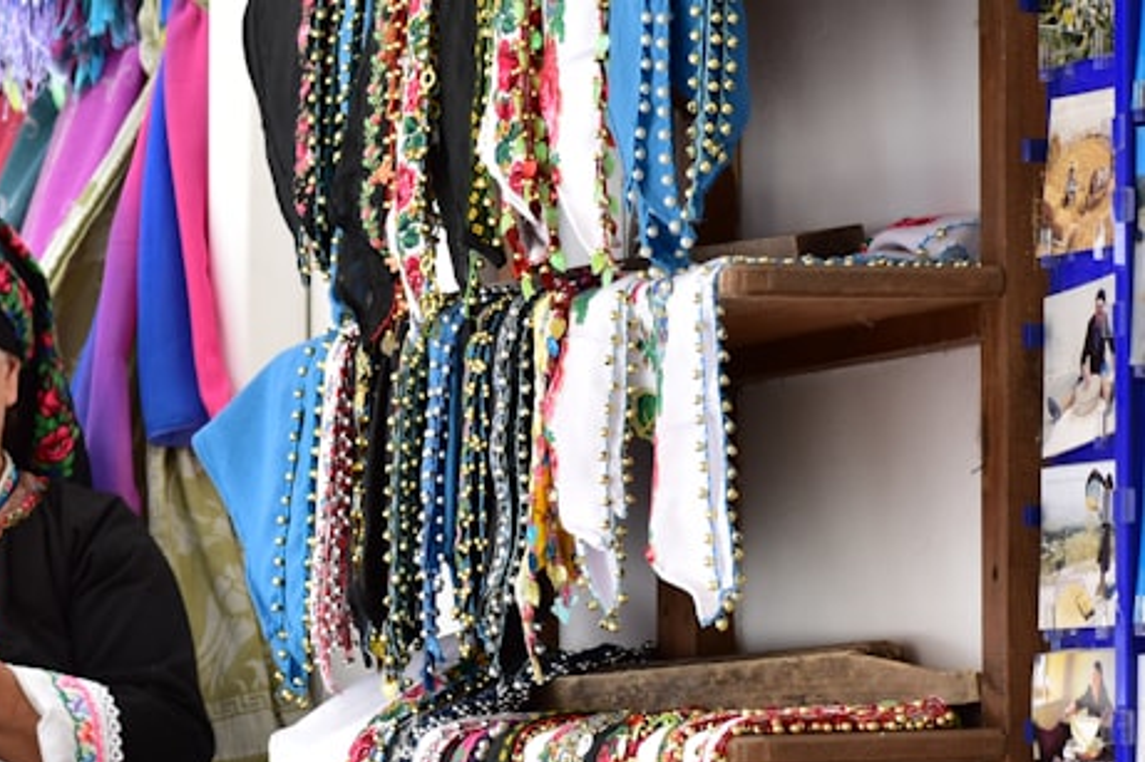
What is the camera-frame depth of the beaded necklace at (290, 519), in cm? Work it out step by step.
Edges: (313, 337), (295, 704)
True span parallel to the image plane ~ 35.0 cm
Apparent span = sqrt((313 - 295)**2 + (704 - 337)**2) = 367 px
Focal length ~ 6170 px
Distance from the camera = focal length * true span / apparent span = 6170 * 35.0 / 367 = 588.4 cm
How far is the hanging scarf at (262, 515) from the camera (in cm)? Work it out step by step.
Edges: (307, 339), (289, 699)
True span parallel to the image plane ~ 35.2 cm
Apparent span = sqrt((307 - 289)**2 + (699 - 339)**2) = 360 px
Distance from the camera = focal length * true span / apparent span = 6170 * 35.2 / 360 = 603.3 cm
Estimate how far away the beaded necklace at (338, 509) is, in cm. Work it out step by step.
Edges: (331, 340), (336, 689)
True span parallel to the image plane ~ 32.6 cm
Apparent span = sqrt((336 - 331)**2 + (689 - 340)**2) = 349 px
Distance from the camera = focal length * true span / apparent span = 6170 * 32.6 / 349 = 576.3 cm
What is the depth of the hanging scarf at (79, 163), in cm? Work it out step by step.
Edges: (133, 46), (23, 240)
True span parallel to the image plane ~ 26.4 cm
Apparent span = sqrt((133 - 23)**2 + (240 - 46)**2) = 223 px
Distance from the camera = focal length * true span / apparent span = 6170 * 26.4 / 223 = 730.4 cm
